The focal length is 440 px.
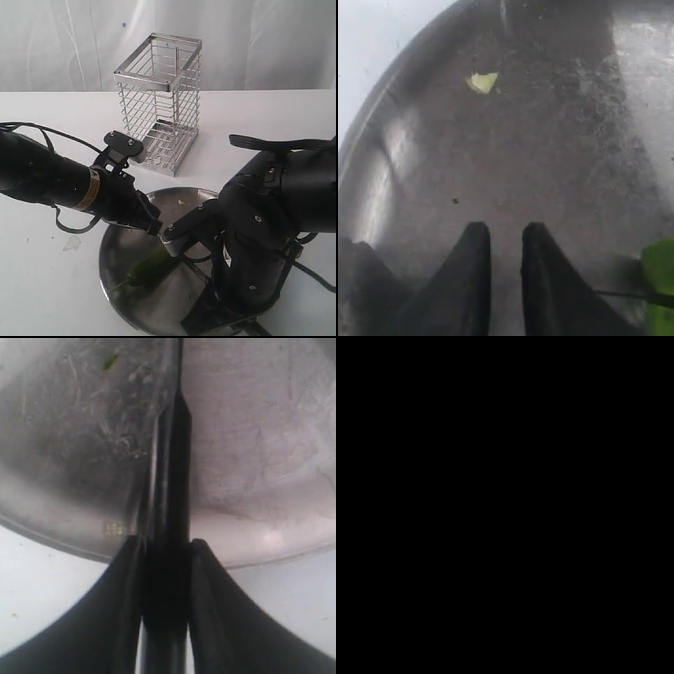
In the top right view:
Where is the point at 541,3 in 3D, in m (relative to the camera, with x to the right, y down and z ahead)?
(0.014, -0.068, 0.178)

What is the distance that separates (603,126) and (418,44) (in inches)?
3.08

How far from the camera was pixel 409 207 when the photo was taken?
144mm

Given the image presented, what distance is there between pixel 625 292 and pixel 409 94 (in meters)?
0.10

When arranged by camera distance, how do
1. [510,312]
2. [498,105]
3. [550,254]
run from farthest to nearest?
[498,105] > [510,312] > [550,254]

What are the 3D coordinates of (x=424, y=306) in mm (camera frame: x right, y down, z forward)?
(-14, 24, 79)

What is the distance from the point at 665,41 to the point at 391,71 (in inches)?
4.68

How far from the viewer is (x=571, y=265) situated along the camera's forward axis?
0.09 m

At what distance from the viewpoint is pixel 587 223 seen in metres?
0.16

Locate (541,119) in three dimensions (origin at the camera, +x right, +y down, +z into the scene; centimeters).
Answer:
(1.4, -1.9, 17.0)

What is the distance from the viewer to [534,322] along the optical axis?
0.311 ft

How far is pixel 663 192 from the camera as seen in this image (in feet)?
0.57

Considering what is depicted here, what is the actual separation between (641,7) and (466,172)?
10.8 cm

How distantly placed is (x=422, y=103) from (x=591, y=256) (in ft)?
0.26

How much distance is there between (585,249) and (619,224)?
1.7 cm

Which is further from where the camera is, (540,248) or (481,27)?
(481,27)

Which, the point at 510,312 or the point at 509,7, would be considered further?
the point at 509,7

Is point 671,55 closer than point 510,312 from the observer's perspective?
No

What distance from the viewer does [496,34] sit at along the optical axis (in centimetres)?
17.2

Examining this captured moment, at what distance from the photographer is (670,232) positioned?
16.9 cm

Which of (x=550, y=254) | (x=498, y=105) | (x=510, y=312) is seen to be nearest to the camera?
(x=550, y=254)

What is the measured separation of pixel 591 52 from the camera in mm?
182

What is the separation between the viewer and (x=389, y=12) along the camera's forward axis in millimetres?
169
